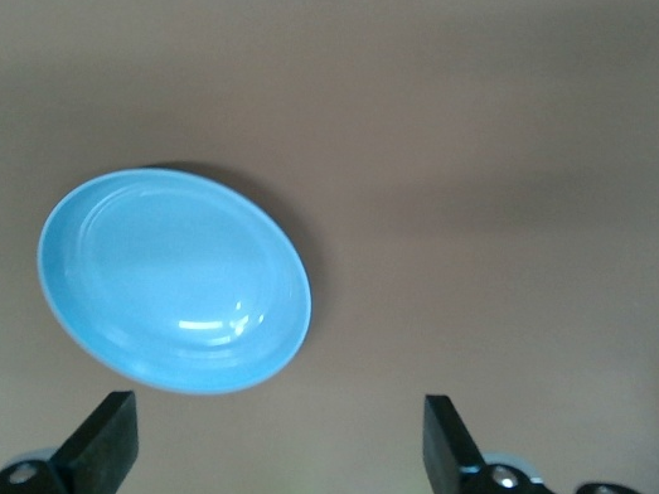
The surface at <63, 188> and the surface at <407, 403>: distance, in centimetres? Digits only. 32.9
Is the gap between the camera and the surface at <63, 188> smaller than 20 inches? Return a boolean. True
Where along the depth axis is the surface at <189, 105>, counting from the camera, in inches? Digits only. 11.9
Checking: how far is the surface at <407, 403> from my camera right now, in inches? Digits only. 17.1
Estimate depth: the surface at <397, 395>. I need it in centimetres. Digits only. 42.9
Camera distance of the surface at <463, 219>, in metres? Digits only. 0.336
